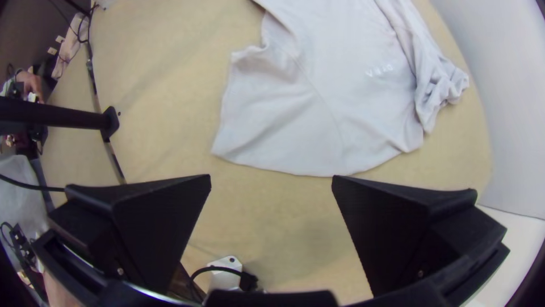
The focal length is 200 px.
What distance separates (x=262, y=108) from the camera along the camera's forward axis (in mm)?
259

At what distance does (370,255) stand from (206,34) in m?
0.322

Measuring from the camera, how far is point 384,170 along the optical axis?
262 millimetres

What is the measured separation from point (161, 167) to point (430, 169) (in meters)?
0.455

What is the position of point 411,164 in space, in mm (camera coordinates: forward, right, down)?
(263, 233, 58)

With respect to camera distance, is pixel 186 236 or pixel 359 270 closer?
pixel 186 236

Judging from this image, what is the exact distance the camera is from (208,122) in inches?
10.23

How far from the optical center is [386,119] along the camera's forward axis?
0.871ft

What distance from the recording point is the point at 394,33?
273 mm

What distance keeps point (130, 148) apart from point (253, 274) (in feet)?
0.934

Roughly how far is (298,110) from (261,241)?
0.197m

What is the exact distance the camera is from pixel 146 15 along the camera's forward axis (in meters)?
0.266

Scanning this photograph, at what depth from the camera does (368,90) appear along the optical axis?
26.6 cm

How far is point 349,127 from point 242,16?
23.7 cm

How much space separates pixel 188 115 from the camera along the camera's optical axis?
0.260 meters

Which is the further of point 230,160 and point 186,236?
point 230,160

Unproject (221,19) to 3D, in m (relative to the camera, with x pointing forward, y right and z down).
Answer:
(0.267, -0.083, -0.176)

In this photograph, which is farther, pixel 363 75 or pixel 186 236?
pixel 363 75

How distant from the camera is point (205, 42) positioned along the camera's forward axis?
26.5 cm

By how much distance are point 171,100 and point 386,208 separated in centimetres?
28.9

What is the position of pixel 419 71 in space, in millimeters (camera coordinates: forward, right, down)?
(238, 236, -95)
